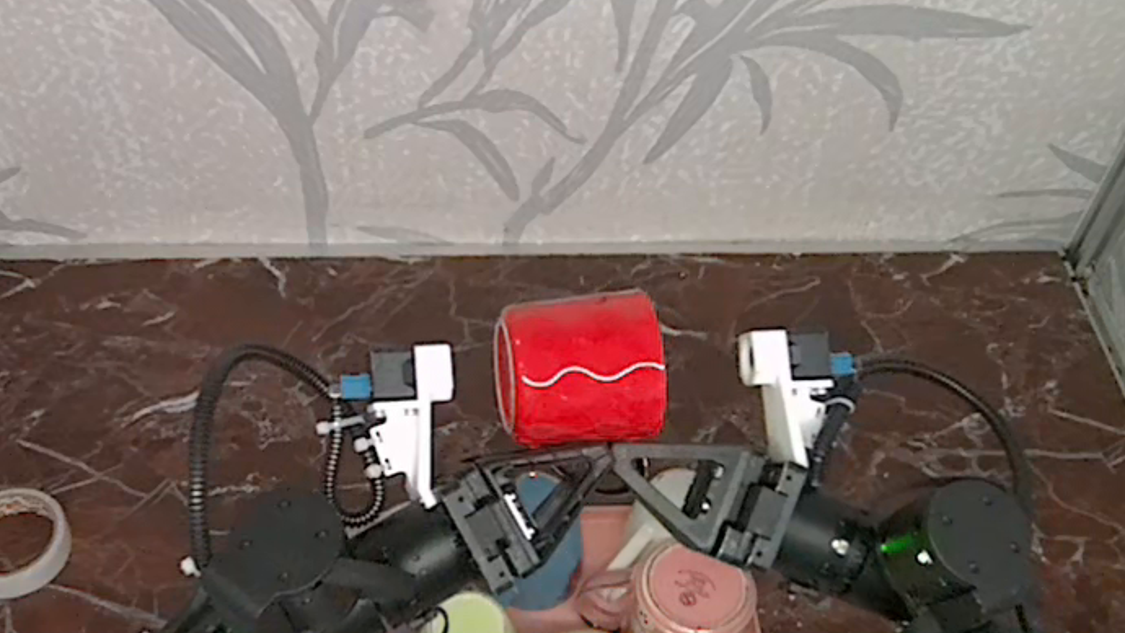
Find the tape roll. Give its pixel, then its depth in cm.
(35, 576), 98.4 cm
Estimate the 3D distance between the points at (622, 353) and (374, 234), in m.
0.632
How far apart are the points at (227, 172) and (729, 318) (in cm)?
52.4
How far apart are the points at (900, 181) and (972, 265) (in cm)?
11.4
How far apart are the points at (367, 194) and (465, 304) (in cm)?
15.3
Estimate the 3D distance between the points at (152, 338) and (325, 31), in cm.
34.3
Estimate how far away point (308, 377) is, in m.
0.676
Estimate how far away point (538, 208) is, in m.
1.251
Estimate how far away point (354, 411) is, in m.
0.682
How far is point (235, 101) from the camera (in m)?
1.142
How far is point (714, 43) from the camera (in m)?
1.108
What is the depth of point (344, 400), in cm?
67.8
